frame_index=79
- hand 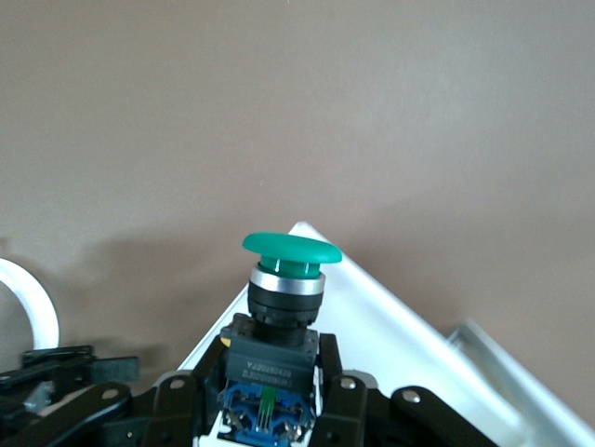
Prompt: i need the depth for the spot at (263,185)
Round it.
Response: Around 35 cm.

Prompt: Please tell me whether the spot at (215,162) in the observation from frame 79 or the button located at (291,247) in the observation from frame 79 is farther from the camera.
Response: The spot at (215,162) in the observation from frame 79.

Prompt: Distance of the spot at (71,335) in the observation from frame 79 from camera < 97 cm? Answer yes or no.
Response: Yes.

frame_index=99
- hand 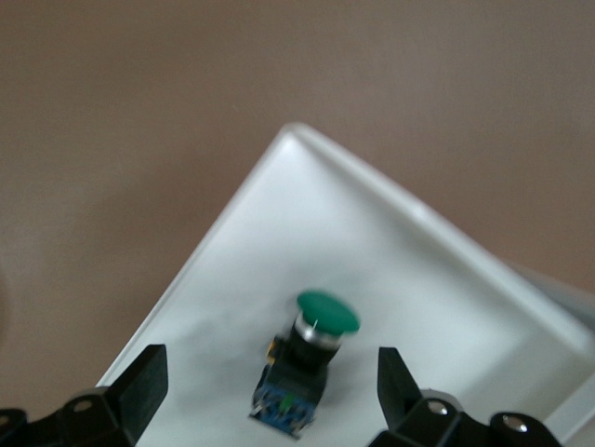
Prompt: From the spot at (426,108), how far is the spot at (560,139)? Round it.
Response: Around 11 cm.

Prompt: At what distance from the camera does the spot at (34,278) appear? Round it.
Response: Around 32 cm.

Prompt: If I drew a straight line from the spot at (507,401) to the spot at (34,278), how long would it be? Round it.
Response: Around 41 cm.

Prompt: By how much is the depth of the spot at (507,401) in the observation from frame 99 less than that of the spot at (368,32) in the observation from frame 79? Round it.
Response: 5 cm.

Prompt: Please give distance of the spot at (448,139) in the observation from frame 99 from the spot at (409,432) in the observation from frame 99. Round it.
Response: Around 24 cm.

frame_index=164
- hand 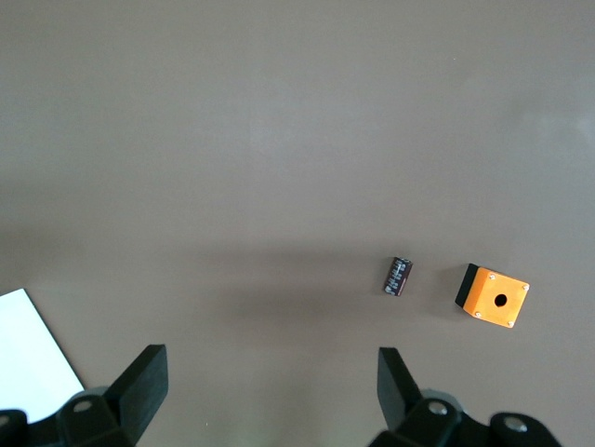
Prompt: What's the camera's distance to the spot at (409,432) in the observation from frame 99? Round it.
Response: Around 9 cm.

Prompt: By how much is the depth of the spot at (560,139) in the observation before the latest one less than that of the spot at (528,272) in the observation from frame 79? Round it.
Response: 5 cm.

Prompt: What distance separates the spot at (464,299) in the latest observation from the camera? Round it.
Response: Around 62 cm.

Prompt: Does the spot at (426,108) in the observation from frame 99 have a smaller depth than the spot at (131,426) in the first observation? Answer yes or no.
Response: No.

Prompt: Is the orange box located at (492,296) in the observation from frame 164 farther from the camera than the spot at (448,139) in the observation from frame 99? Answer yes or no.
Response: Yes.

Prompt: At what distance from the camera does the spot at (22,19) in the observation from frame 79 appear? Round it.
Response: Around 36 cm.

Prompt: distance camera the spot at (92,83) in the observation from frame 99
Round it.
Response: Around 29 cm.

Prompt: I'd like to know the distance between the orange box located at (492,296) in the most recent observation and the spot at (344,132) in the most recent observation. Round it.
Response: Around 36 cm.

